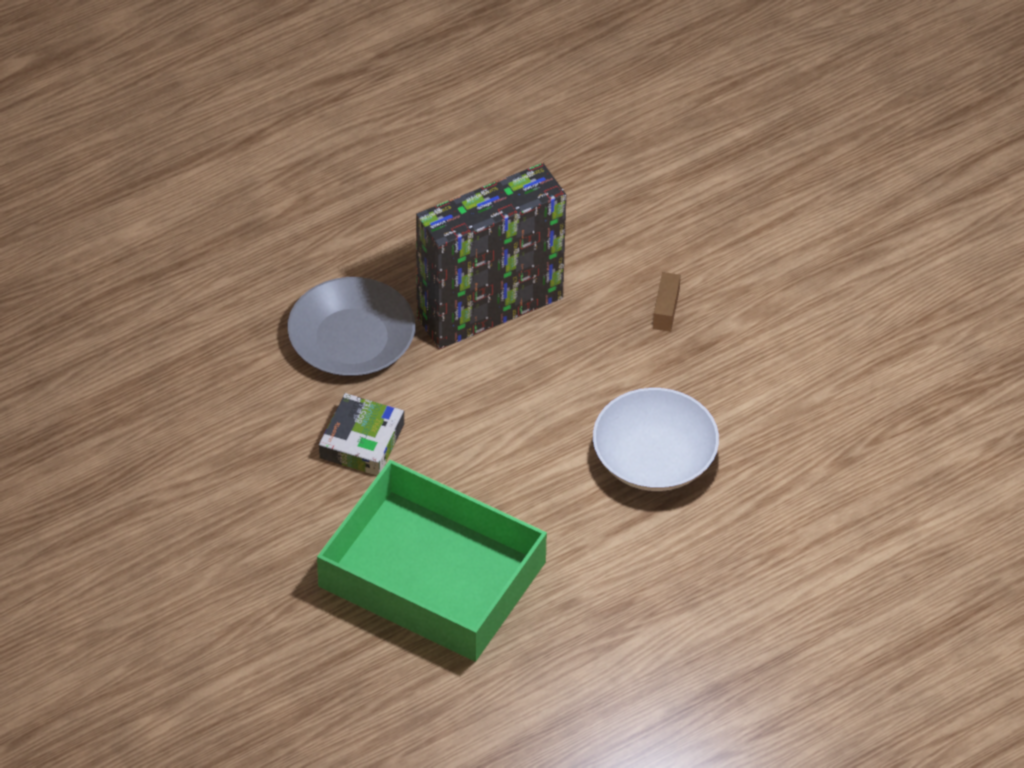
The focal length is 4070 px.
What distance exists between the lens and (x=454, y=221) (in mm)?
4892

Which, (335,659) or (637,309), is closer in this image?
(335,659)

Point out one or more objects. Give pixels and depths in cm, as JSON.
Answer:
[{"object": "box", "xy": [361, 434], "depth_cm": 490.3}, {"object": "bowl", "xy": [655, 438], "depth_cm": 493.5}]

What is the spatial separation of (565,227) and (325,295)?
319 millimetres

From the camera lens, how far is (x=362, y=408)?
16.167ft

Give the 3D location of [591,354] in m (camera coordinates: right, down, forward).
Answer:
(0.098, -0.036, 5.021)

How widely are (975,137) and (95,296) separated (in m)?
1.150

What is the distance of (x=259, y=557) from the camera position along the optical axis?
4822 millimetres

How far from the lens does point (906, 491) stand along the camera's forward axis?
16.056 ft

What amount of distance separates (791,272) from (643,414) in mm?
309

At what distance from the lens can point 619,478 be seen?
4852 mm

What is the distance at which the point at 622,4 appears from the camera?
5.394 metres

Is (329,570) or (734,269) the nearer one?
(329,570)

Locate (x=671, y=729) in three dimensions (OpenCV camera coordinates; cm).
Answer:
(18.3, 39.7, 467.6)

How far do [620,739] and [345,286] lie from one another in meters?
0.737

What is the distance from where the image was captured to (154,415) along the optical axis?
495.3 cm

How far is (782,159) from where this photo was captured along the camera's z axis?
17.143ft
